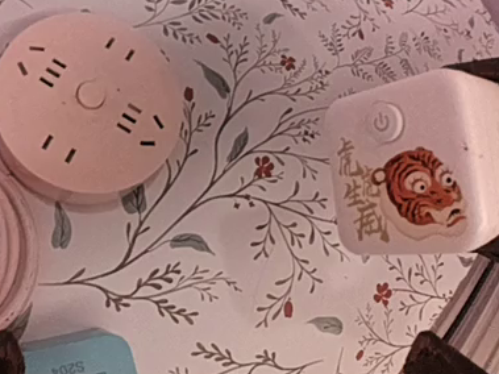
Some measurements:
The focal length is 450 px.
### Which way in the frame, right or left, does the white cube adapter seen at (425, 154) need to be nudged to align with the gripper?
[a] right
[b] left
[b]

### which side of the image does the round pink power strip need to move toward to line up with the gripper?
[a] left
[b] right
[b]

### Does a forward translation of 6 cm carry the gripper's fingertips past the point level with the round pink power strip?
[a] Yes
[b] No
[b]

